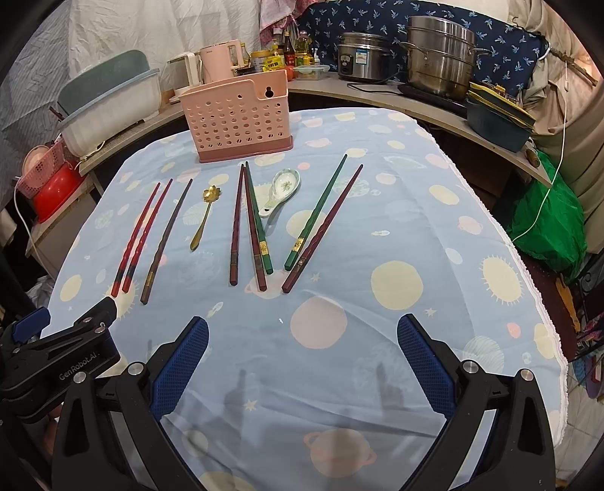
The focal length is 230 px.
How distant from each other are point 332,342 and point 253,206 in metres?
0.20

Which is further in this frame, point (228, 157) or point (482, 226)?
point (228, 157)

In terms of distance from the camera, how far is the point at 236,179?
0.35 meters

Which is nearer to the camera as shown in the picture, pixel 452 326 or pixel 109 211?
pixel 452 326

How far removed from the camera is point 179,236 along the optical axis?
277 millimetres

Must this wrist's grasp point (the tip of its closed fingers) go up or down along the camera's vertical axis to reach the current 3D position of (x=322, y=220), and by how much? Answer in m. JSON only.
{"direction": "up", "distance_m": 0.077}

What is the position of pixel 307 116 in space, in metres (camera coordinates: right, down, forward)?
(0.010, -0.325, 0.486)

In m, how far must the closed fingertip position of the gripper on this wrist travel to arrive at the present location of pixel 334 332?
0.07

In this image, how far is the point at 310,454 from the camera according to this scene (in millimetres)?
121

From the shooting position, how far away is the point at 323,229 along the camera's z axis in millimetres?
261

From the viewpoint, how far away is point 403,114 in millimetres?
483

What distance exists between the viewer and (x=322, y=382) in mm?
158

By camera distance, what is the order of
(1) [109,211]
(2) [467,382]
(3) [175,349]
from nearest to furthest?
(2) [467,382] → (3) [175,349] → (1) [109,211]

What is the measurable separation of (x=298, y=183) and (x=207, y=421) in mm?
295

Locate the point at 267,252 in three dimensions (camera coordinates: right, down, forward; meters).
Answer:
(-0.038, -0.002, 0.245)

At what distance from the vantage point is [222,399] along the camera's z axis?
15.1cm

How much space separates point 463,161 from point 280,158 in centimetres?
64.6

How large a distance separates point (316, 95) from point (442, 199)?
71.1cm

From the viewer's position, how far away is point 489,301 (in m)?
0.18

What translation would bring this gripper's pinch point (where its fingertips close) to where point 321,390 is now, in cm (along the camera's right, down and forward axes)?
(1.2, 6.5, 2.4)

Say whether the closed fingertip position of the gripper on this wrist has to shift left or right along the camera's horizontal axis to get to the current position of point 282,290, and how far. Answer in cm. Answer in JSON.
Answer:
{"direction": "left", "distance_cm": 2.1}

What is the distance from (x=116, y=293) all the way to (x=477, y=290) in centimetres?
41.2

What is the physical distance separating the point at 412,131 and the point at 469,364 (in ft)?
1.64

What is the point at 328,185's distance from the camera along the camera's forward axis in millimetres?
316

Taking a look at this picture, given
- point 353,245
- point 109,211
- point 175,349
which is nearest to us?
point 175,349

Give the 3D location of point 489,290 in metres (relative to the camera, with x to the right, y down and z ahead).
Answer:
(0.194, 0.038, 0.186)
